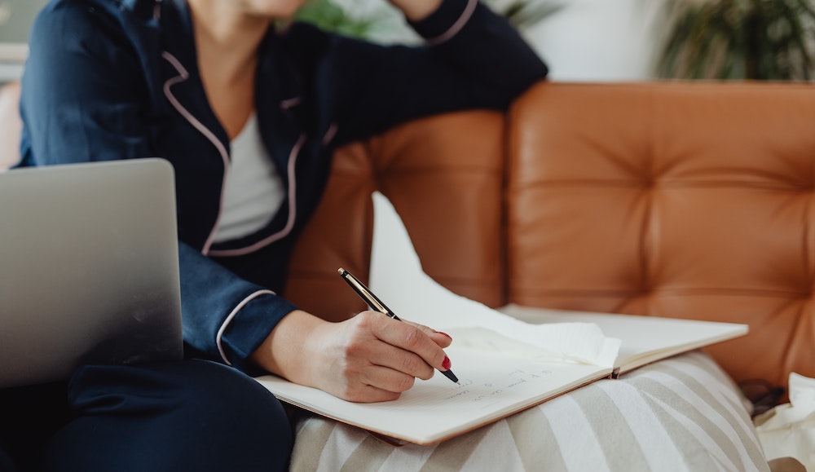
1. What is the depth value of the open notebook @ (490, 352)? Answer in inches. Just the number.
38.0
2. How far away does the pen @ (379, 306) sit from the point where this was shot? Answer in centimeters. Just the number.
86.3
